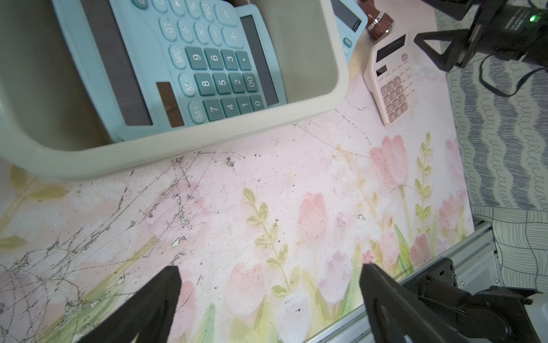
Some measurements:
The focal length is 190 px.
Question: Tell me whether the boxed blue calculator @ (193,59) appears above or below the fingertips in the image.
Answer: In the image, the boxed blue calculator @ (193,59) is above the fingertips.

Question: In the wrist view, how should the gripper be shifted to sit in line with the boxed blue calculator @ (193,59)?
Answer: You'd go 0.065 meters to the left and 0.090 meters up.

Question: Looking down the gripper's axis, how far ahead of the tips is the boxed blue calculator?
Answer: The boxed blue calculator is 0.120 meters ahead.

